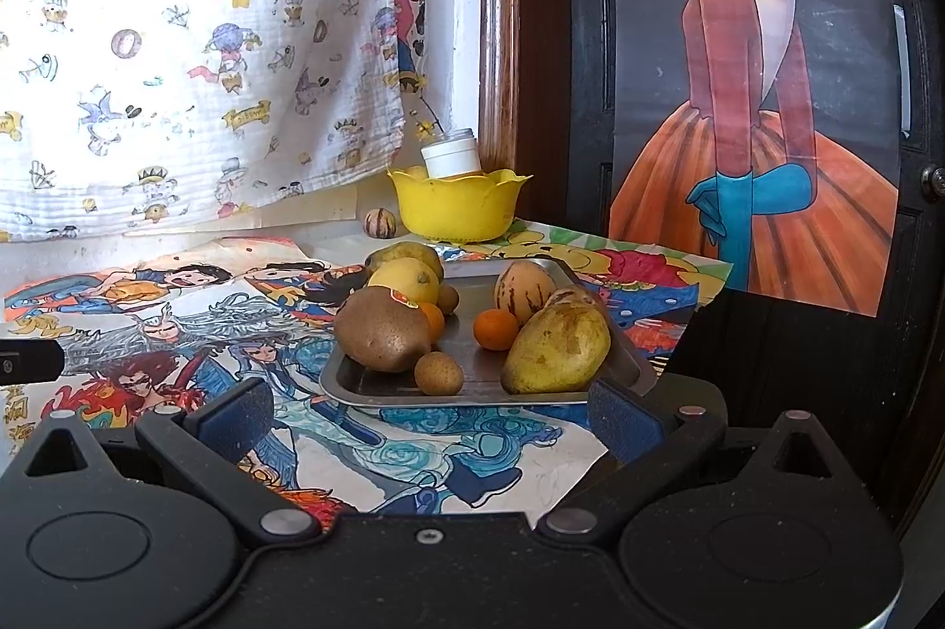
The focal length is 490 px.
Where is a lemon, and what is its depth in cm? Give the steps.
Pixel: (408, 275)
Edges: (379, 266), (439, 289)
Span in pixels = √((439 − 379)² + (289 − 266)²) = 64 px
Actual span ≈ 5.1 cm
Distance = focal length × actual span ÷ span in pixels = 490 × 5.1 ÷ 64 = 39.0 cm
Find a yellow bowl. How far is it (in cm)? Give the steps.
Pixel: (473, 208)
Edges: (399, 203), (515, 207)
Span in pixels = √((515 − 399)² + (207 − 203)²) = 116 px
Actual span ≈ 17.0 cm
Distance = focal length × actual span ÷ span in pixels = 490 × 17.0 ÷ 116 = 71.8 cm
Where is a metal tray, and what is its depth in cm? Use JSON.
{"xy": [346, 381], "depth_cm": 28.9}
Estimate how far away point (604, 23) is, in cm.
86.5
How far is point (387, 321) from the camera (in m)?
0.30
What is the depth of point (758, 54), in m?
0.68
